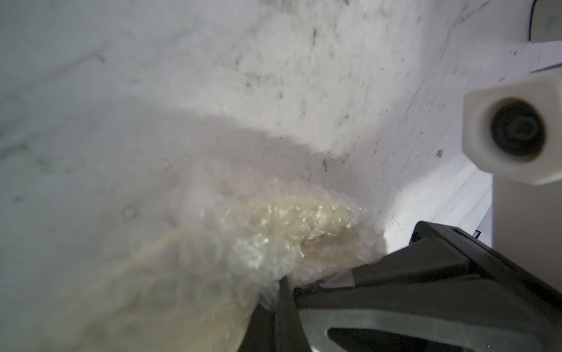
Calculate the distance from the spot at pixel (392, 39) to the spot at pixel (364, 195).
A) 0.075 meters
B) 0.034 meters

A) 0.075 meters

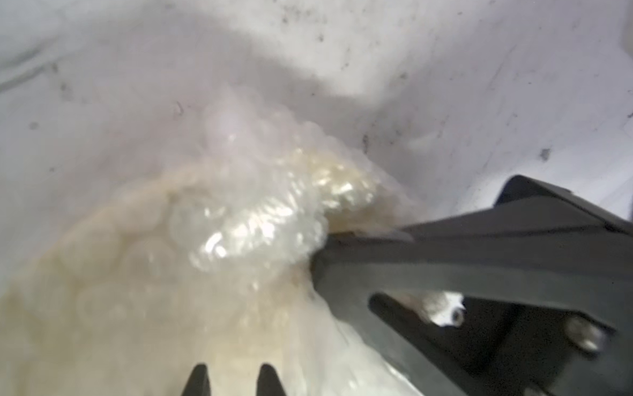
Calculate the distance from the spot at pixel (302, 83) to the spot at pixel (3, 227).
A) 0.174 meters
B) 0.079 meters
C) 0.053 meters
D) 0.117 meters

B) 0.079 meters

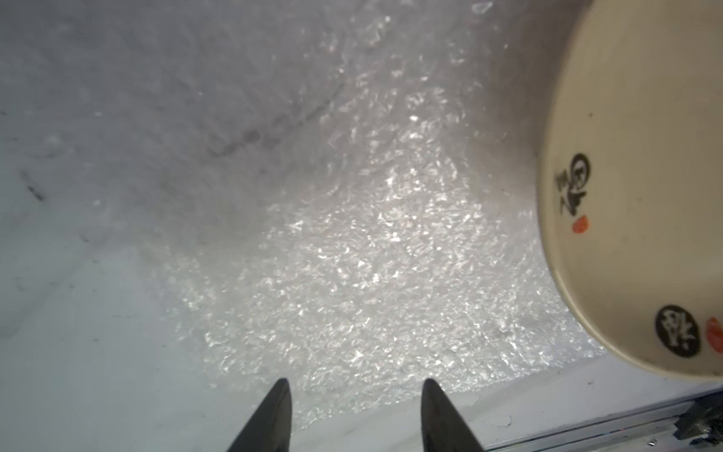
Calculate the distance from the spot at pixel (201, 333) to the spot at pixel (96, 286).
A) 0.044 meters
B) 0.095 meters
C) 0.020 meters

A) 0.044 meters

